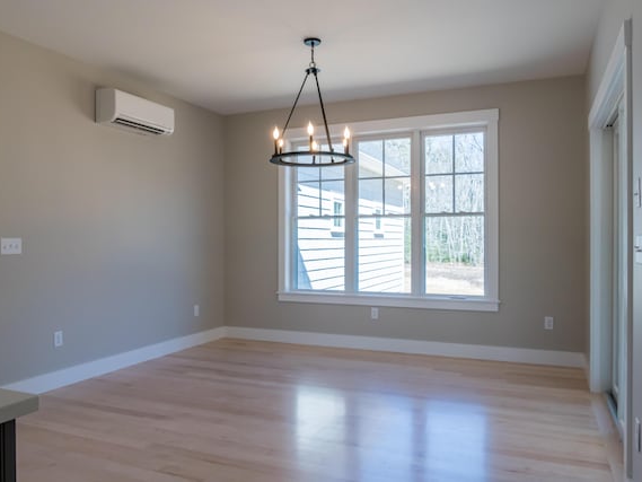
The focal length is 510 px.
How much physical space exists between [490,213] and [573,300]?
110 cm

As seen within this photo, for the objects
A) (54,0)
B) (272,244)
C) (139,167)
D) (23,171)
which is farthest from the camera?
(272,244)

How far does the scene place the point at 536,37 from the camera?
3.84m

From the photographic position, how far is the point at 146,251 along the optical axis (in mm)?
5010

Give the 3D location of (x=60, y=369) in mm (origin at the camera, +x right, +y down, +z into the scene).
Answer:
(-2121, 1046, 4105)

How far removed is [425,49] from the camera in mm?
4071

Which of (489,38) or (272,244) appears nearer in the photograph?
(489,38)

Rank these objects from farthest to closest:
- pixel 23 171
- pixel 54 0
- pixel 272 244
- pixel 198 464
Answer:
pixel 272 244 → pixel 23 171 → pixel 54 0 → pixel 198 464

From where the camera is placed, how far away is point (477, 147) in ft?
16.9

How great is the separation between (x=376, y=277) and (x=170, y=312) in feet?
7.35

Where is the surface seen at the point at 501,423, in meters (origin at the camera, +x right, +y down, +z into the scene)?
(1.15, 1.17, 3.24)

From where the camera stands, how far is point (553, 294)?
15.7 ft

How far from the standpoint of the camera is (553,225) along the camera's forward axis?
4782 millimetres

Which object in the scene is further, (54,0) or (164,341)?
(164,341)

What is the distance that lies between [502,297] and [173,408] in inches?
126

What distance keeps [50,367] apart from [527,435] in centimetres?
355

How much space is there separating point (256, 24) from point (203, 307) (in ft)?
11.1

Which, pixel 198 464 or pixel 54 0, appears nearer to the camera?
pixel 198 464

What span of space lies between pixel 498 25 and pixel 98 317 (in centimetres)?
402

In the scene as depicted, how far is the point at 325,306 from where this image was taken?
571 cm

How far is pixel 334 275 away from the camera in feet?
18.9

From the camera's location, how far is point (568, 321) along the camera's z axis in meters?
4.74

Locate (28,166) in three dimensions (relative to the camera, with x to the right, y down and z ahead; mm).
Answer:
(-2237, -570, 3860)
